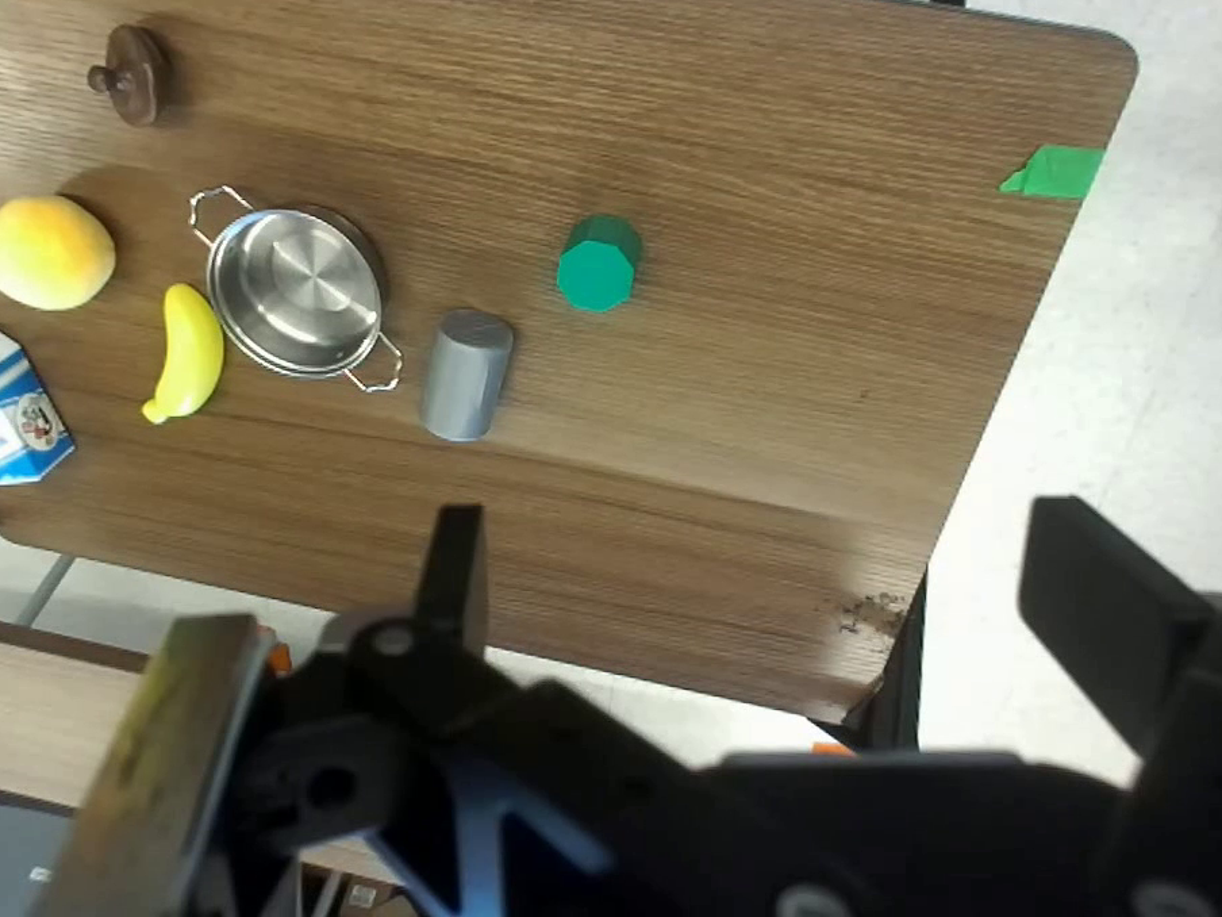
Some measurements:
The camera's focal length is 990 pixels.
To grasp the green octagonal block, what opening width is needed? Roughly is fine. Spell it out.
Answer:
Four centimetres.
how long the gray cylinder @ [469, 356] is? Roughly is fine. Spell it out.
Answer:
Seven centimetres.
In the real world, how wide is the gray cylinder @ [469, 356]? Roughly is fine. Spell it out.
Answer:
Four centimetres.
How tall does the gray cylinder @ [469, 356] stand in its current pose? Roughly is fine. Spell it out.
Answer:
Five centimetres.
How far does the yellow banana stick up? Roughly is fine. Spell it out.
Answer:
Three centimetres.
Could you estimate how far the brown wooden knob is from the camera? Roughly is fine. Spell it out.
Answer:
Fifty centimetres.
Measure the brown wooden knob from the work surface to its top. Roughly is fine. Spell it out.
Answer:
Three centimetres.
